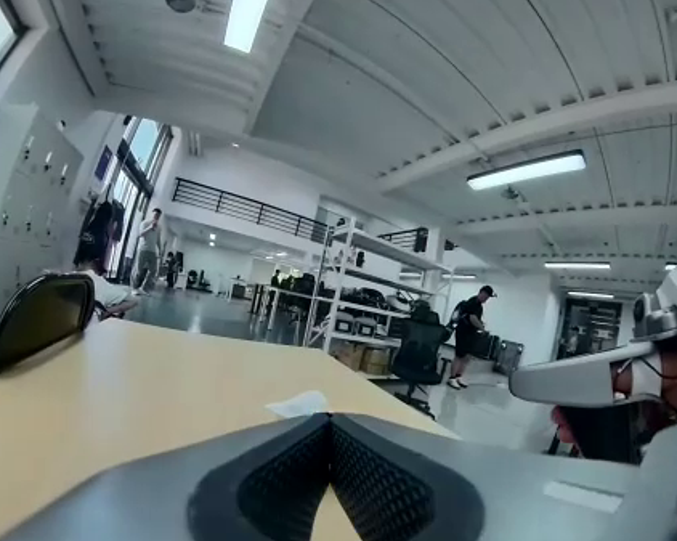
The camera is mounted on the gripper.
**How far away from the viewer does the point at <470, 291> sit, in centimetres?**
About 563.2 centimetres.

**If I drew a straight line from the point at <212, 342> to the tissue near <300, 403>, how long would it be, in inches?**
About 26.1 inches.

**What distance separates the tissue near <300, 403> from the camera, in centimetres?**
About 34.5 centimetres.

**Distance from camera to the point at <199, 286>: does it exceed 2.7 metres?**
Yes.

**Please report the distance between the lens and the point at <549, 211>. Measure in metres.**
About 2.760 metres.

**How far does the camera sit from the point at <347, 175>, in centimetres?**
About 315.3 centimetres.

